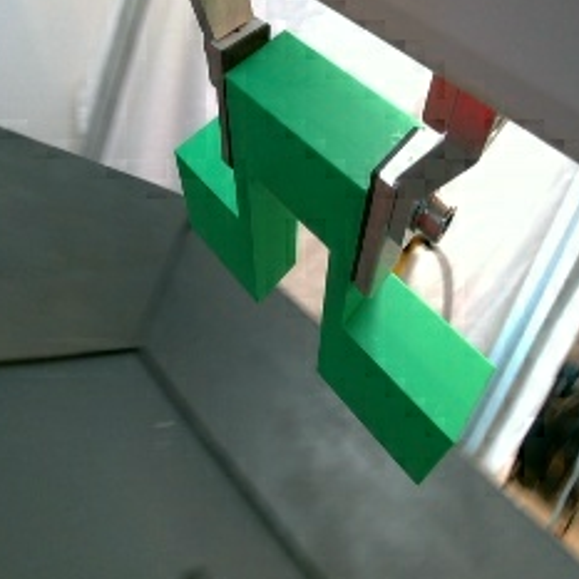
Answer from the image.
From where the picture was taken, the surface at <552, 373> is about 50cm away.
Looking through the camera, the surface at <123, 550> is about 33cm away.
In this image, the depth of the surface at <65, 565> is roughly 30cm.
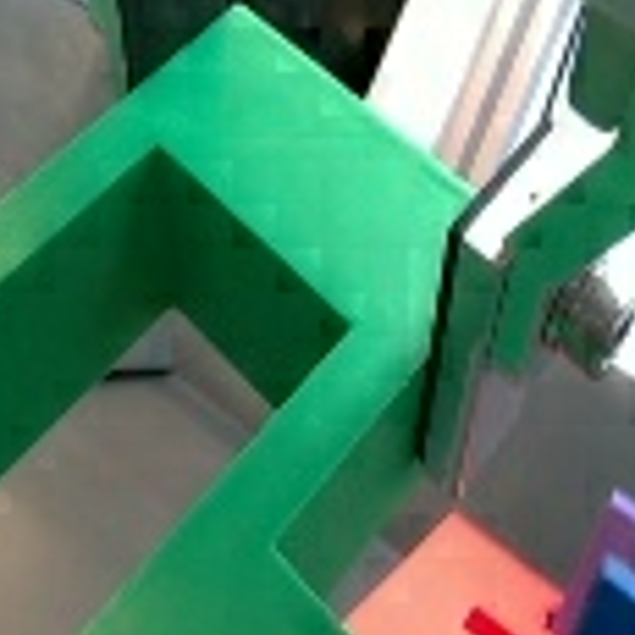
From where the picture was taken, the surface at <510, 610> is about 40cm away.
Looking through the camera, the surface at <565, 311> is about 12cm away.
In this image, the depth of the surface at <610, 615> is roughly 27cm.
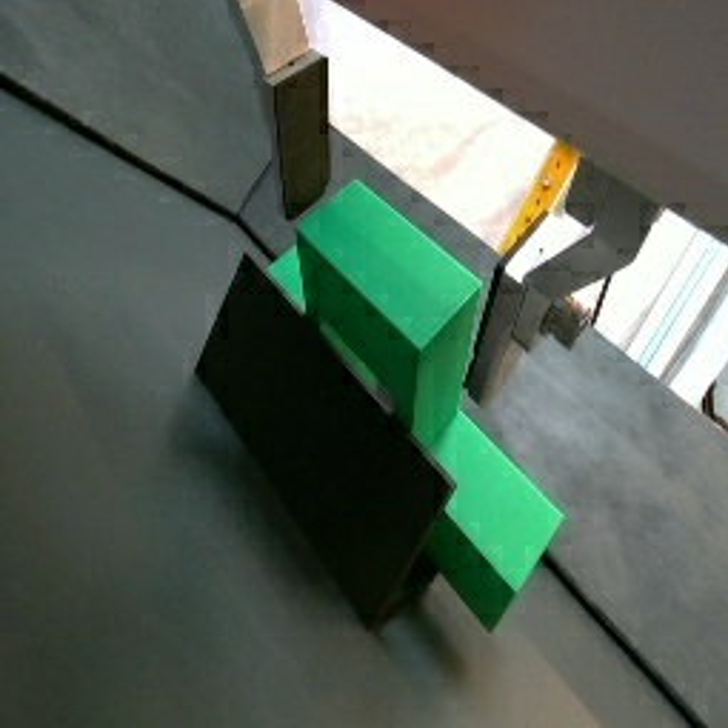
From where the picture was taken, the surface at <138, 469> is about 14cm away.
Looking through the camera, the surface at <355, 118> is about 70cm away.
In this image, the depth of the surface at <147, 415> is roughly 16cm.
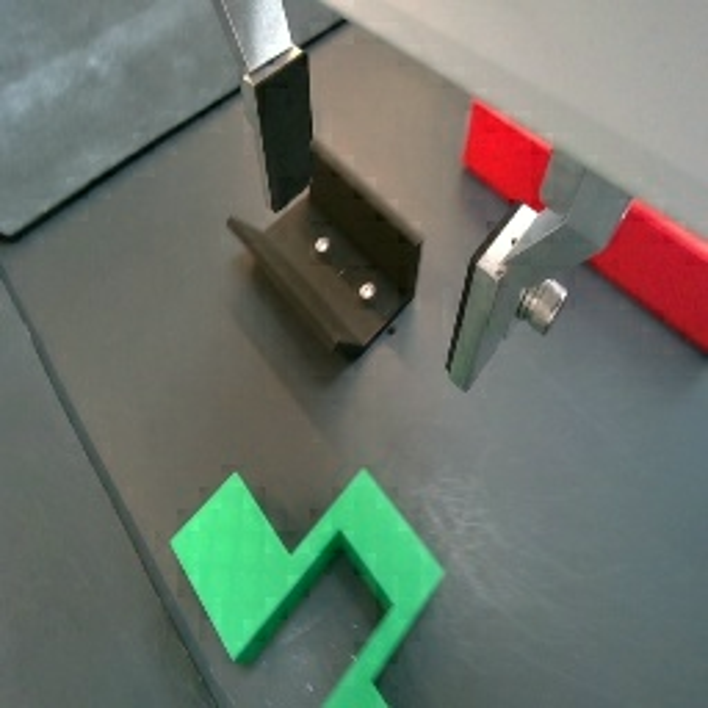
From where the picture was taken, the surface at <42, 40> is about 37cm away.
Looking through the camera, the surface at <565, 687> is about 23cm away.
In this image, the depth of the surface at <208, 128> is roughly 43cm.
